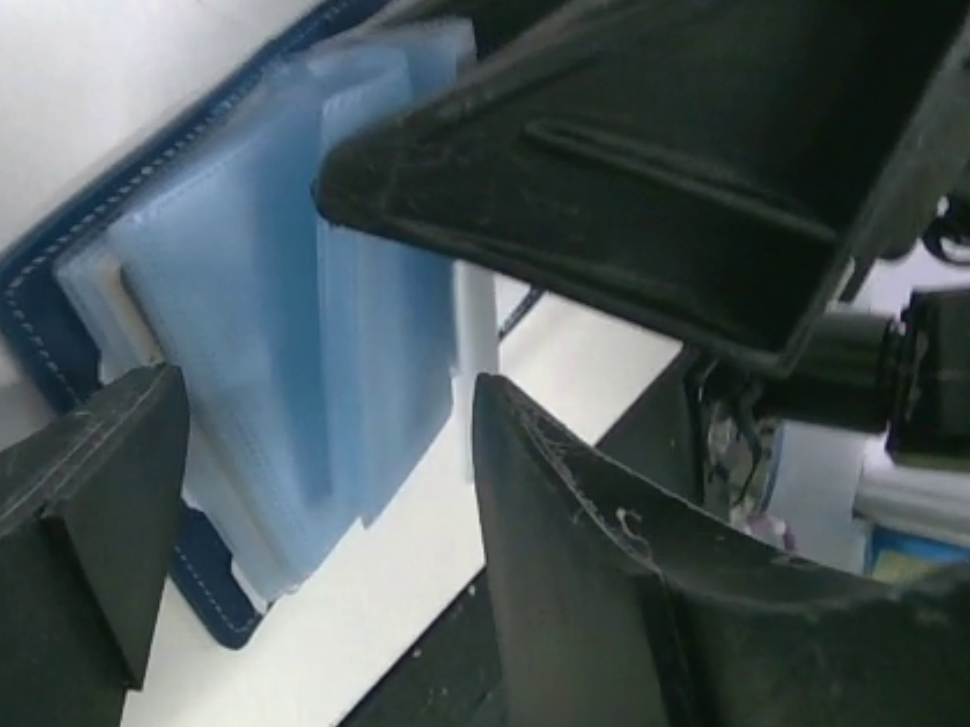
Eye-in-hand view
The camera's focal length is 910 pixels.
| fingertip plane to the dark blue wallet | 0.4 in |
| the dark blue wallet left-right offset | 2.0 in to the left |
